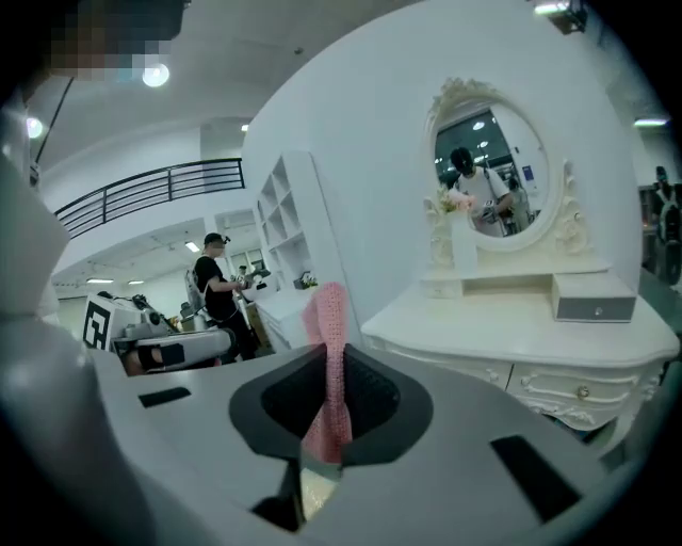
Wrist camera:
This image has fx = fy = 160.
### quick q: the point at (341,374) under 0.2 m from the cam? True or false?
True

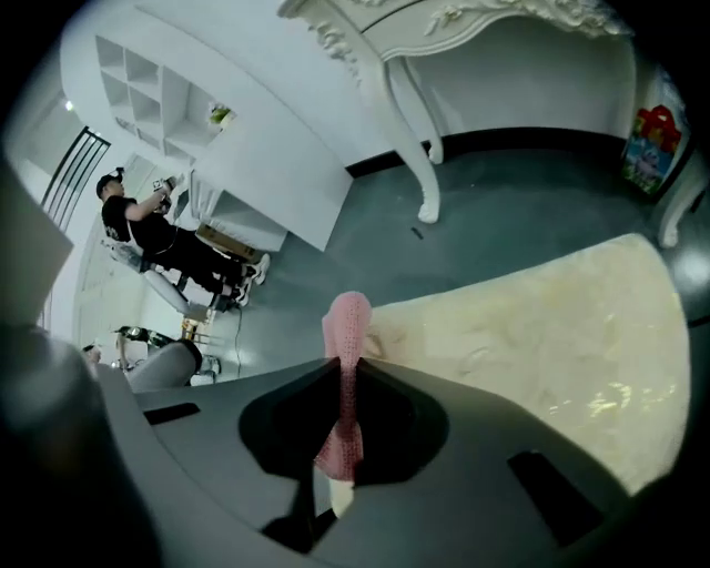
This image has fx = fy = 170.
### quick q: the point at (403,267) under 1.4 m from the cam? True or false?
True

